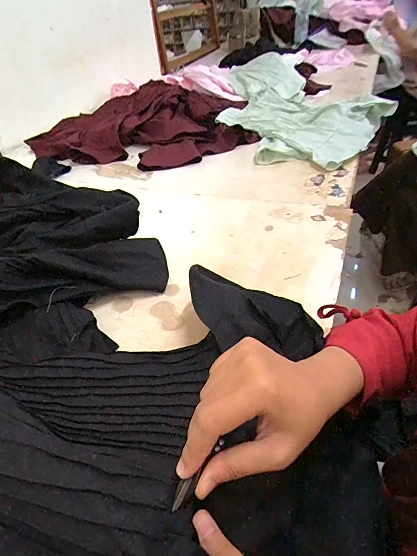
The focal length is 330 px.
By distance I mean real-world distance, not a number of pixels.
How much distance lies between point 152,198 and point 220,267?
0.312m

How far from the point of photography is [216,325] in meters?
0.408

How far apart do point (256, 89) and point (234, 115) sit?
242mm

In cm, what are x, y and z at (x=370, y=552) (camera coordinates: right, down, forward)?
(13.3, 22.6, 27.4)

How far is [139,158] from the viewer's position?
3.218 feet

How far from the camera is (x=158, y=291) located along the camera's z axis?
572mm

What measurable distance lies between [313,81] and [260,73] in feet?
0.806

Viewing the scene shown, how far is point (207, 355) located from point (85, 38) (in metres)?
1.503

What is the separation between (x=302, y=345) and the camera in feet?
1.359

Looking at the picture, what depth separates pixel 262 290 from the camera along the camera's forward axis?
54.6 centimetres

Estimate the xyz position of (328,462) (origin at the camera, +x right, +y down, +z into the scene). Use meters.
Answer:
(0.117, 0.180, 0.324)

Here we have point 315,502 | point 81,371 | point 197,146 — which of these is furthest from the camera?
point 197,146

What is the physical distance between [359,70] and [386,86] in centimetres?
32.6

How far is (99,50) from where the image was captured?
140.9 cm

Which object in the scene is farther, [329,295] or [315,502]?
[329,295]

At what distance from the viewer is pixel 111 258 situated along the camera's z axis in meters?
0.571

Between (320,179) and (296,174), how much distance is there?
6.2 cm

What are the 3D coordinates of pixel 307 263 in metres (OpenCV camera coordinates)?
(0.172, -0.025, 0.578)

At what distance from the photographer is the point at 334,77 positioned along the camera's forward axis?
4.735 feet

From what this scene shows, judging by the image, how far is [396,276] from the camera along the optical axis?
128.3cm

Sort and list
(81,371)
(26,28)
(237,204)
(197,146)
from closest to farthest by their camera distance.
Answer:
(81,371), (237,204), (197,146), (26,28)

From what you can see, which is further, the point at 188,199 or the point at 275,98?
the point at 275,98

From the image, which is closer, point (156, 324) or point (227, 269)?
point (156, 324)
